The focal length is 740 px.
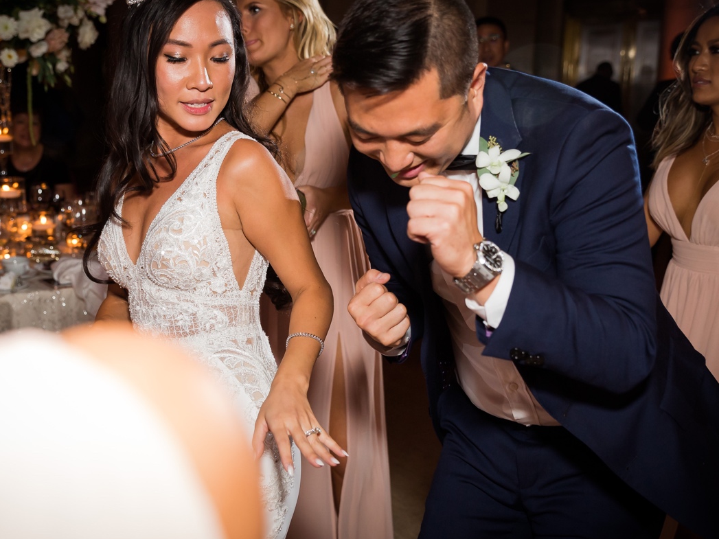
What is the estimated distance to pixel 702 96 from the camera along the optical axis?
2.80m

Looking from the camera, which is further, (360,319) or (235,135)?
(235,135)

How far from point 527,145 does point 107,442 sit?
1061 mm

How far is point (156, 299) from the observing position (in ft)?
6.18

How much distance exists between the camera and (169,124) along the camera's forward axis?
6.53ft

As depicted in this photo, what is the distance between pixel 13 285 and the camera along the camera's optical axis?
319 centimetres

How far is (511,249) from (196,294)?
78 centimetres

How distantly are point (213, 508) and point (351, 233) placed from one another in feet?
6.12

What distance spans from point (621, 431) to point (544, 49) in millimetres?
10327

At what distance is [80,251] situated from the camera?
3.69m

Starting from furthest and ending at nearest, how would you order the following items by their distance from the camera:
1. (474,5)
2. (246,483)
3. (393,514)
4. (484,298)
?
(474,5) > (393,514) > (246,483) > (484,298)

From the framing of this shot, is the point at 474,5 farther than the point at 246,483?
Yes

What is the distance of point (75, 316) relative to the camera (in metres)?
3.28

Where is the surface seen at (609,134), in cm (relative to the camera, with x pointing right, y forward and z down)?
(50, 151, -27)

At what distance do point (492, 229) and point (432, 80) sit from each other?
0.37 meters

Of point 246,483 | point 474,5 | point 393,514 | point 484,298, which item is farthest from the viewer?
point 474,5

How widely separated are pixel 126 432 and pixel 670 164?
255cm

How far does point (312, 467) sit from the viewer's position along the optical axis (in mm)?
2829

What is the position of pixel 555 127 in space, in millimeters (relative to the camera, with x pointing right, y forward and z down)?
(402, 1550, -292)

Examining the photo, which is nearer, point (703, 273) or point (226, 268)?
point (226, 268)

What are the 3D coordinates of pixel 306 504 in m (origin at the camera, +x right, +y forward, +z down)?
(-0.20, 2.86, 0.90)

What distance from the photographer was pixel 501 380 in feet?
5.73

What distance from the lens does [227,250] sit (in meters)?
1.83
